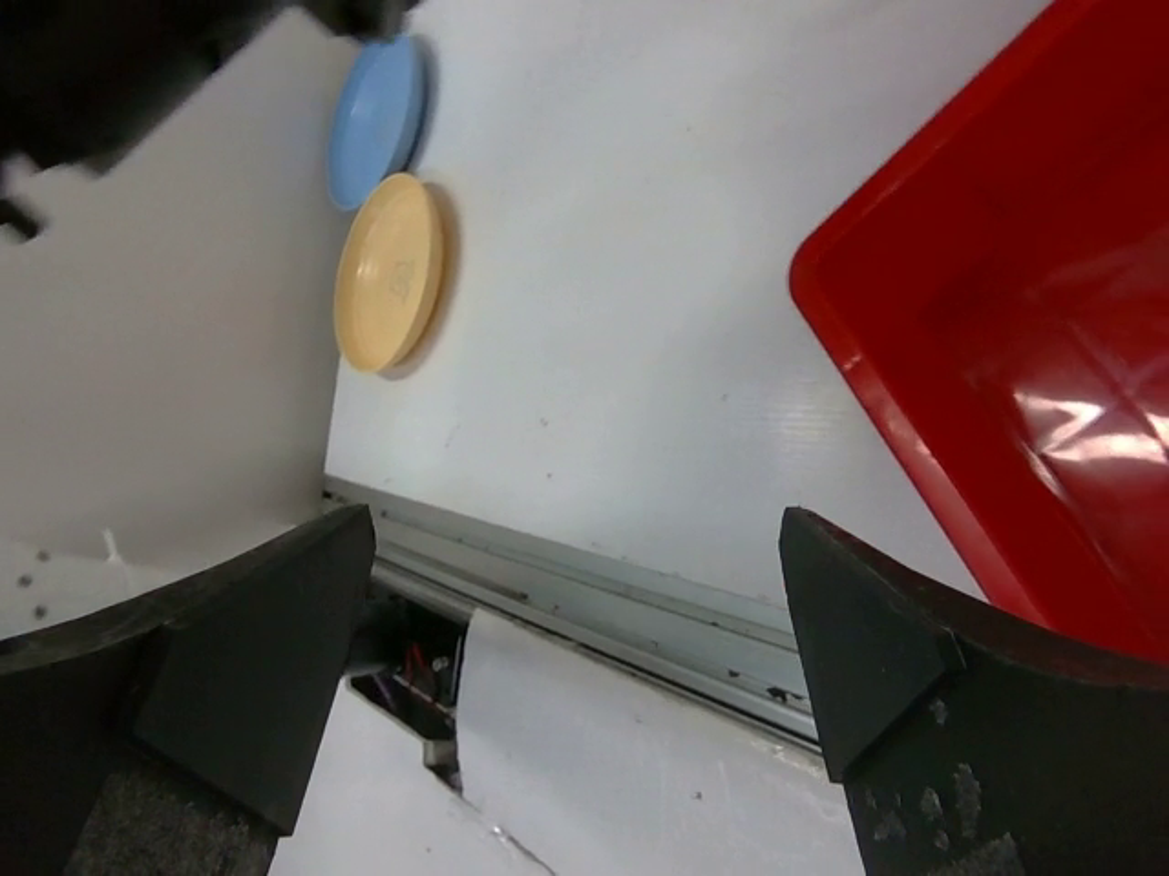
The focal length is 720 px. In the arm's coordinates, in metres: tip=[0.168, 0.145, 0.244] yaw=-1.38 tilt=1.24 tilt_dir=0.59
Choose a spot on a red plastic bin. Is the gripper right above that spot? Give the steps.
Red plastic bin: at (989, 365)
Where the gripper would land: (996, 547)
Error right in the picture ≈ 0.006 m
Error up in the picture ≈ 0.077 m
Picture right, in the arm's axes = (cos(yaw), sin(yaw)) = (cos(-1.38), sin(-1.38)) = (0.190, -0.982)
Picture up, in the arm's axes = (-sin(yaw), cos(yaw)) = (0.982, 0.190)
Move = error right × picture right + error up × picture up = 0.006 × (0.190, -0.982) + 0.077 × (0.982, 0.190) = (0.077, 0.009) m
Target = tip + move = (0.168, 0.145) + (0.077, 0.009) = (0.245, 0.154) m
Distance to move = √(0.077² + 0.009²) = 0.078 m
Lined up (within 0.02 m)? 0.078 ≥ 0.02, so no
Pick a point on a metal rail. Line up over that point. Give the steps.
Metal rail: at (603, 584)
Where the gripper would land: (996, 547)
Error right in the picture ≈ -0.246 m
Error up in the picture ≈ -0.020 m
Picture right, in the arm's axes = (cos(yaw), sin(yaw)) = (cos(-1.38), sin(-1.38)) = (0.190, -0.982)
Picture up, in the arm's axes = (-sin(yaw), cos(yaw)) = (0.982, 0.190)
Move = error right × picture right + error up × picture up = -0.246 × (0.190, -0.982) + (-0.020) × (0.982, 0.190) = (-0.066, 0.238) m
Target = tip + move = (0.168, 0.145) + (-0.066, 0.238) = (0.102, 0.383) m
Distance to move = √((-0.066)² + 0.238²) = 0.247 m
Lined up before the move (within 0.02 m)? 0.247 ≥ 0.02, so no
